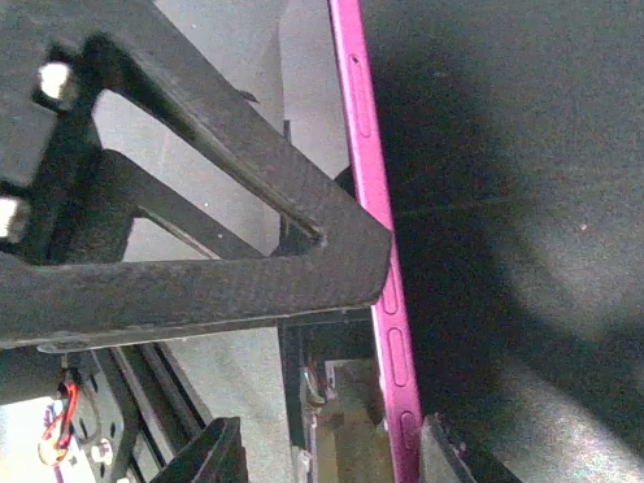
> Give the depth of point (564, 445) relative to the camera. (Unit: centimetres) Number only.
10.8
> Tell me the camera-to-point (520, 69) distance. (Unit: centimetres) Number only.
11.6
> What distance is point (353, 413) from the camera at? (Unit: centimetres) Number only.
10.8
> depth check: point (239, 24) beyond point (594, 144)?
yes
